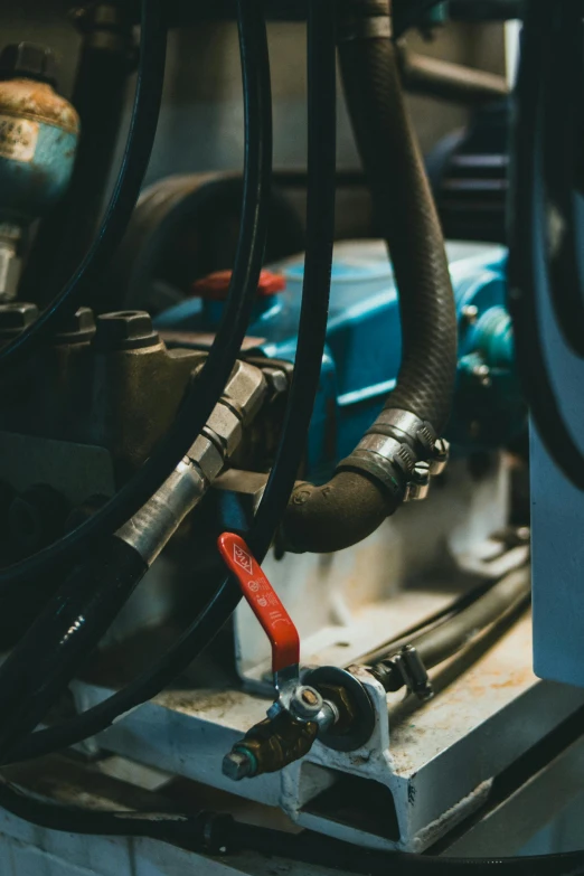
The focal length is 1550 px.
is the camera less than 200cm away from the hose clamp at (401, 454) yes
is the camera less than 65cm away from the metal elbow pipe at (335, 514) no
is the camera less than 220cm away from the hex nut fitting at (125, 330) yes
